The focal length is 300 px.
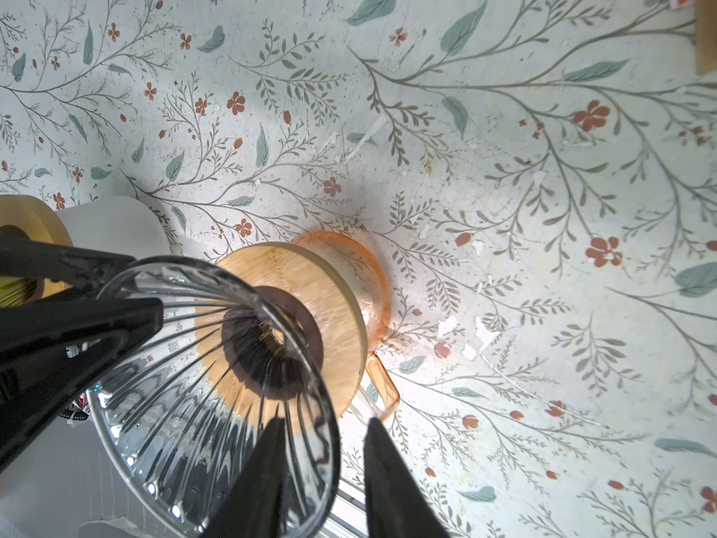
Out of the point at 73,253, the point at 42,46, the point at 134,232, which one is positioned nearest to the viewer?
the point at 73,253

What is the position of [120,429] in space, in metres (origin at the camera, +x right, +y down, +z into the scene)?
(-0.100, 0.063, 0.117)

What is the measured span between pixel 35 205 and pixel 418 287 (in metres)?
0.282

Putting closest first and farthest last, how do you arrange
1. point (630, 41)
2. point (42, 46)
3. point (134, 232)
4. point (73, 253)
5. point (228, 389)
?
1. point (73, 253)
2. point (228, 389)
3. point (630, 41)
4. point (134, 232)
5. point (42, 46)

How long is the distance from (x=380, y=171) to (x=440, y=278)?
0.280ft

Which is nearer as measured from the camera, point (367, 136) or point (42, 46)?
point (367, 136)

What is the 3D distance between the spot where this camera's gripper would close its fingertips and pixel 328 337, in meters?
0.056

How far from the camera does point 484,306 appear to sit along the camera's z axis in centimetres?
22.5

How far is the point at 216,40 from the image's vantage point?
0.230 metres

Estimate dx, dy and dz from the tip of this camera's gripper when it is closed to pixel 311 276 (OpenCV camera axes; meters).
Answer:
(-0.012, -0.045, 0.049)

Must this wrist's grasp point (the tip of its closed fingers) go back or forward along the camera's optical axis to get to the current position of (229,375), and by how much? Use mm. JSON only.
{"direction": "forward", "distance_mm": 60}

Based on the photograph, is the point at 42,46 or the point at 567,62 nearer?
the point at 567,62

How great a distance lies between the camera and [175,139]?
0.256m

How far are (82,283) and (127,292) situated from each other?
14mm

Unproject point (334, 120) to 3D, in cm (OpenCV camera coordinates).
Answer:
(-1.9, -10.4, 22.2)

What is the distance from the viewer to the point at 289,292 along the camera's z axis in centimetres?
14.8

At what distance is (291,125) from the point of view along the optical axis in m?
0.230

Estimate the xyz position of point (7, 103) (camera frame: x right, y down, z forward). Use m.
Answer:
(-0.401, -0.177, 0.297)

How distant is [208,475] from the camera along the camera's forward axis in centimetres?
13.0

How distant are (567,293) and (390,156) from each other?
144 millimetres

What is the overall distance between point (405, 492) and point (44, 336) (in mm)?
98

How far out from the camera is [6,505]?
0.477 metres

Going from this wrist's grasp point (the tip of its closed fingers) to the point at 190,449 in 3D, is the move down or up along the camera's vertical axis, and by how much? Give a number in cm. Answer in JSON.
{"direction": "down", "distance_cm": 2.9}

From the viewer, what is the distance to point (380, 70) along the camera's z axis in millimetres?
209

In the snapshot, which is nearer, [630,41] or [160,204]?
[630,41]

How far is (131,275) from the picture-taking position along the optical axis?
0.098 m

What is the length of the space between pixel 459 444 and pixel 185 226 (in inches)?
11.71
